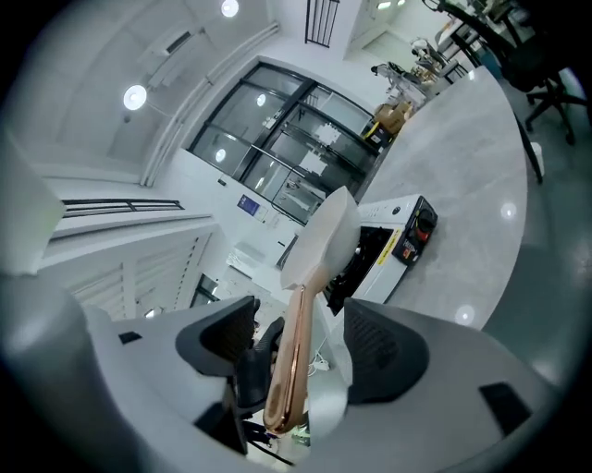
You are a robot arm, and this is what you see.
- Is the camera closer to pixel (387, 297) than to pixel (287, 157)? Yes or no?
- yes
- Not the pixel distance, the real one: how far is pixel (424, 192) from pixel (222, 134)?
- In the real scene, pixel (424, 192) and pixel (222, 134) are separated by 3.95 m, point to point.
- Depth of pixel (424, 192) from the viewer?
- The distance from the camera to pixel (424, 192) is 0.28 m.
- How much farther from the viewer is pixel (230, 208) than pixel (425, 246)?
- Along the optical axis, pixel (230, 208) is offset behind pixel (425, 246) by 2.50 m.
- How far away does pixel (222, 134) sit from the point where this was shot?
- In this image, the depth of pixel (222, 134) is roughly 2.72 m.
